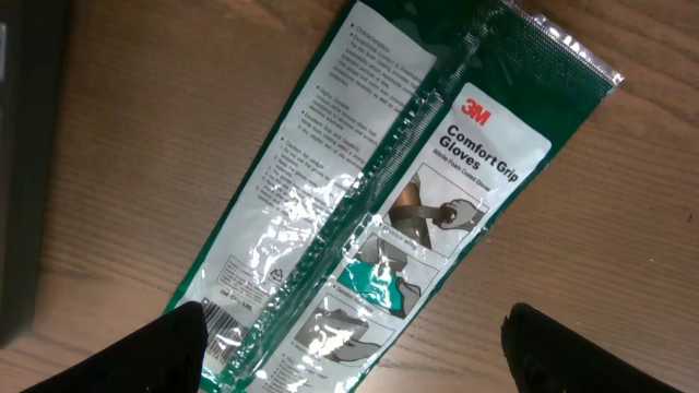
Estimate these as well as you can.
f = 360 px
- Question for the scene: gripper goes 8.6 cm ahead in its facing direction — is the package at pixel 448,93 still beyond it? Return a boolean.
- true
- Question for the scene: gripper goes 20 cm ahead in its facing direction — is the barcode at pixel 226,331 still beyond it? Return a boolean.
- false
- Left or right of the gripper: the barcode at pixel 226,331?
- Left, that's it.
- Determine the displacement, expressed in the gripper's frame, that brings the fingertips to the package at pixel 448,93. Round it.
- Shift 5 cm to the right, 4 cm up and 12 cm forward.
